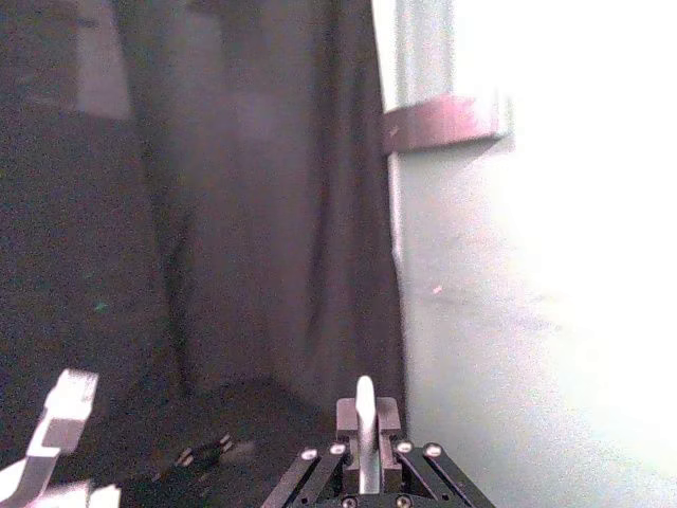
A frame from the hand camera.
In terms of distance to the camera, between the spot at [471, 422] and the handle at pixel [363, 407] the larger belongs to the spot at [471, 422].
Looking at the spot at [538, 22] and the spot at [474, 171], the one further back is the spot at [474, 171].
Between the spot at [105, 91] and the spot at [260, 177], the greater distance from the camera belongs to the spot at [260, 177].
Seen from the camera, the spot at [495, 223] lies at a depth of 73.6cm.
